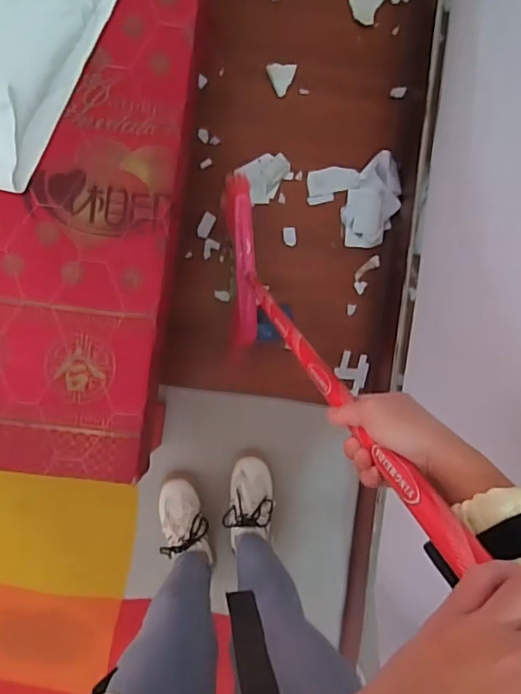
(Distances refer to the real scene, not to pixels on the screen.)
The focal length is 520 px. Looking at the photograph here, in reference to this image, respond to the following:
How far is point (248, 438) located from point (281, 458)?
92 mm

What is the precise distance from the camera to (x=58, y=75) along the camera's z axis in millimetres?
797

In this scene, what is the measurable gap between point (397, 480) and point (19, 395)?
0.617m

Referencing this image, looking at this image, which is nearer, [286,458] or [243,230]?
[243,230]

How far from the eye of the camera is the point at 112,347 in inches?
30.97

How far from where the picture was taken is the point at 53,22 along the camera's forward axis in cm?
77.9

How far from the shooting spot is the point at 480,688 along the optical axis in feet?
0.672

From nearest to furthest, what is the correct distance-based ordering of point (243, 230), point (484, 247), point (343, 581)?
point (484, 247) < point (243, 230) < point (343, 581)

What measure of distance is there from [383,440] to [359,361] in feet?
2.612

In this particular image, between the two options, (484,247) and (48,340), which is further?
(48,340)

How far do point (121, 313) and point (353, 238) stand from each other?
1.963ft

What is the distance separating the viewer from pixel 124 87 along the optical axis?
81.1cm

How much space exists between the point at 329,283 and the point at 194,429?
17.88 inches

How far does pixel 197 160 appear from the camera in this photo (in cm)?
116.2

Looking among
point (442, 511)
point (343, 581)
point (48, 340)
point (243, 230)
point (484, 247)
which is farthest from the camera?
point (343, 581)

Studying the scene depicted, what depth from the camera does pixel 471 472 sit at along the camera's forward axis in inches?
13.33

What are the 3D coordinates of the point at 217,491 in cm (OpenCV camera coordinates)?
(-10.1, 33.9, 119.8)

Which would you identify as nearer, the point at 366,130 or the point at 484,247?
the point at 484,247

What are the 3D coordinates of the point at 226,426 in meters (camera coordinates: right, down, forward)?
(-0.080, 0.187, 1.210)

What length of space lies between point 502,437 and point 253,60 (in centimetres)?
101.5

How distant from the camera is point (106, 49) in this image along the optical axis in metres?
0.811

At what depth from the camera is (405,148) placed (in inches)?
45.28

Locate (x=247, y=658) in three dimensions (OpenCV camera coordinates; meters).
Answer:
(-0.012, 0.286, 0.466)
